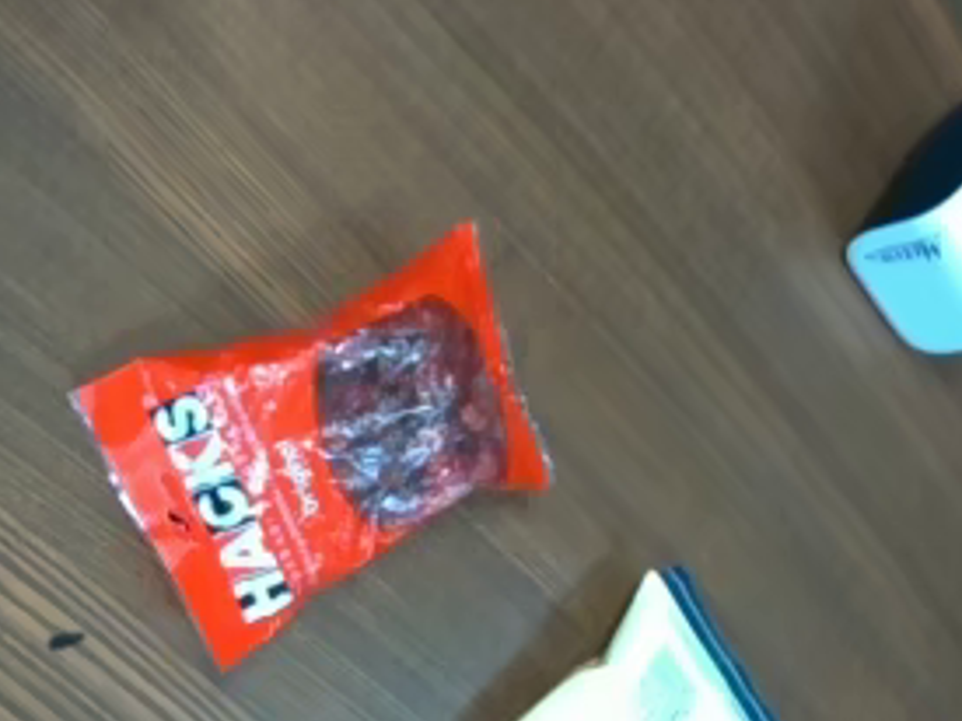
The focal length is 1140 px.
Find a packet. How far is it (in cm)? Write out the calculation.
Position in the image: (288, 442)
Endpoints: (146, 531), (506, 351)
Size in the image = √((506 − 146)² + (531 − 351)²) = 402 px
True size ≈ 15.5 cm
Distance from the camera = focal length × true size / size in the image = 1140 × 15.5 / 402 = 44.0 cm
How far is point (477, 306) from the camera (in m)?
0.44
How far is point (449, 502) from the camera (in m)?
0.44
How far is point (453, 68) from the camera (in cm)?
46.0
